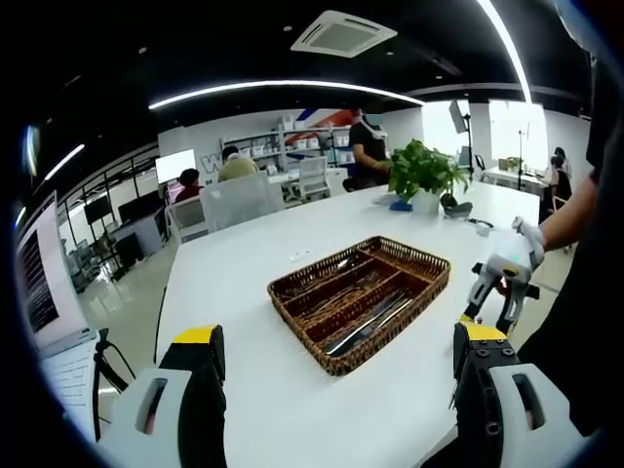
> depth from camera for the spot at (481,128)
3.38 meters
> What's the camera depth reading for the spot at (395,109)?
5.23 meters
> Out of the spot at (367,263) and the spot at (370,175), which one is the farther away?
the spot at (370,175)
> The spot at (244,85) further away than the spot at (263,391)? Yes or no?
yes
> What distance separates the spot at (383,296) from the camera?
0.41 meters
